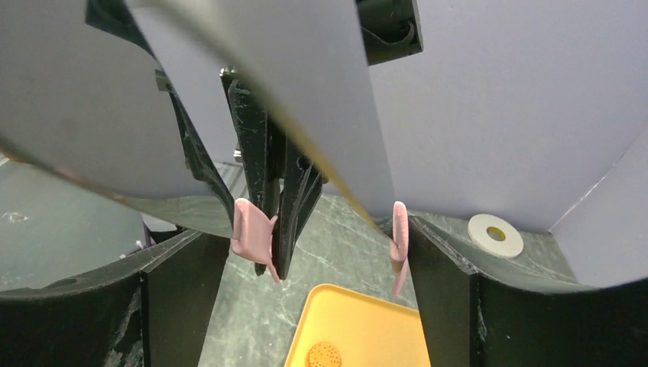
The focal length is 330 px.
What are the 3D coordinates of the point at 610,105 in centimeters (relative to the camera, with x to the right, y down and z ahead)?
(51.1, -13.9, 59.8)

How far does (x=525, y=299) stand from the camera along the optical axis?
0.065 meters

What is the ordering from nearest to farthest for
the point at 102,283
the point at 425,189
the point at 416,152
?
1. the point at 102,283
2. the point at 416,152
3. the point at 425,189

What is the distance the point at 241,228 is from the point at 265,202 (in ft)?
0.255

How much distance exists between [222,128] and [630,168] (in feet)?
2.697

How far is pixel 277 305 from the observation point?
0.541m

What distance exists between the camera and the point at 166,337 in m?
0.094

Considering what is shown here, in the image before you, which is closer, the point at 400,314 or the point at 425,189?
the point at 400,314

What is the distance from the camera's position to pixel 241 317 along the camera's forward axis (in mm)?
516

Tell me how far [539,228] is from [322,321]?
1.964 feet

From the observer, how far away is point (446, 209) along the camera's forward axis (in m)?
0.790

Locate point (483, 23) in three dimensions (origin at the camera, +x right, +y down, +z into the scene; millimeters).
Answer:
(249, -257, 533)

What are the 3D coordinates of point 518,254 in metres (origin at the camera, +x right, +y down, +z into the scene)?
(0.402, 0.154, 0.703)

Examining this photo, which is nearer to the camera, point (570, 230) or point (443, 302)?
point (443, 302)

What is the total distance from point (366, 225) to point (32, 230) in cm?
61.0

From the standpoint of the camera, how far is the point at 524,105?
2.014 feet

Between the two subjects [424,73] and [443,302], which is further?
[424,73]

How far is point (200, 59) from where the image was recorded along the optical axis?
0.631m

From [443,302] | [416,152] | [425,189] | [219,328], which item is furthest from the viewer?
[425,189]

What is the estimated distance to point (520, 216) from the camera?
786 mm

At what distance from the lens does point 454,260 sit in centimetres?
9.5

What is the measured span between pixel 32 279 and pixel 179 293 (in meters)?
0.588

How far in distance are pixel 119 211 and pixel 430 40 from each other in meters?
0.649
